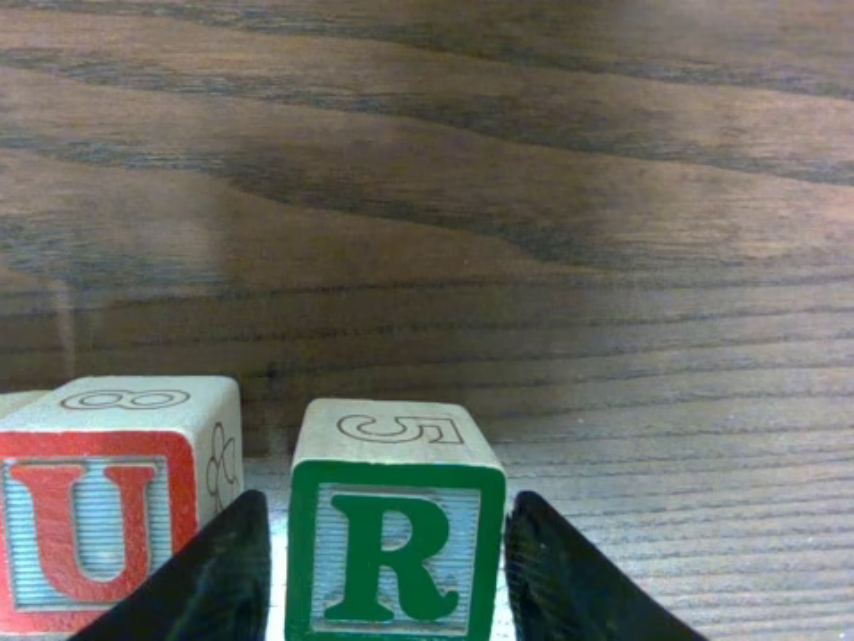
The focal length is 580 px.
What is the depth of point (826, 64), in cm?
10.4
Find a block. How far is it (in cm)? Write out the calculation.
Position in the image: (397, 508)
Edges: (289, 518), (500, 526)
Apparent size = √((500 − 289)² + (526 − 518)²) = 211 px
True size ≈ 2.9 cm
Depth = focal length × true size ÷ apparent size = 580 × 2.9 ÷ 211 = 8.0 cm
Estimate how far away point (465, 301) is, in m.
0.107
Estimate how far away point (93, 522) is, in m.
0.078
